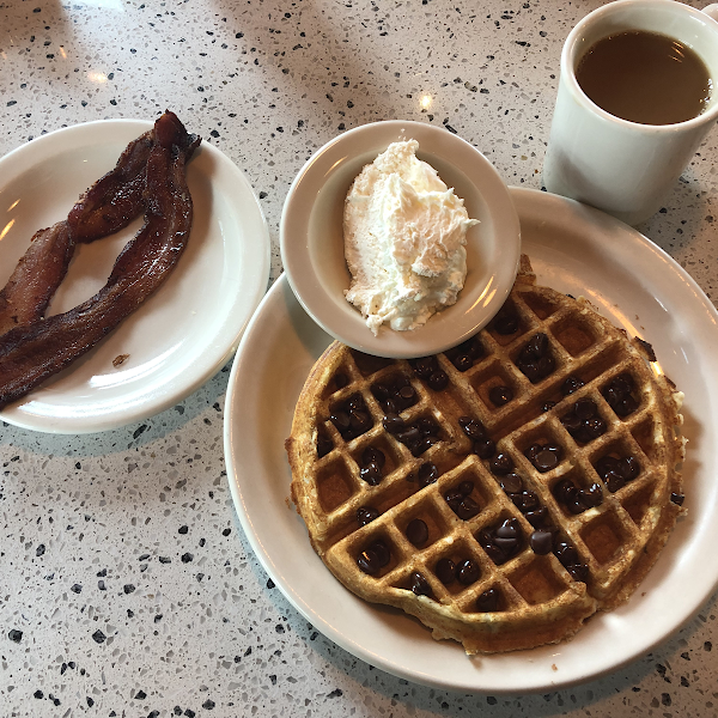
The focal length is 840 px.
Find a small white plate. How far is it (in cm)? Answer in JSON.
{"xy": [327, 238], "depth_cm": 41.8}
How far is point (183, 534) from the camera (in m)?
0.420
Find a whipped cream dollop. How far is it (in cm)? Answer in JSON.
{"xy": [403, 241], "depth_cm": 38.9}
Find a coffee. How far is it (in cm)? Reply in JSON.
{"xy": [645, 78], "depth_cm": 41.3}
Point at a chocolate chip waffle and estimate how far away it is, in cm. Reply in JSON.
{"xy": [494, 473], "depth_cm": 39.7}
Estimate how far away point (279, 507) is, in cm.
40.1
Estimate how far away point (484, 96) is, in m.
0.511
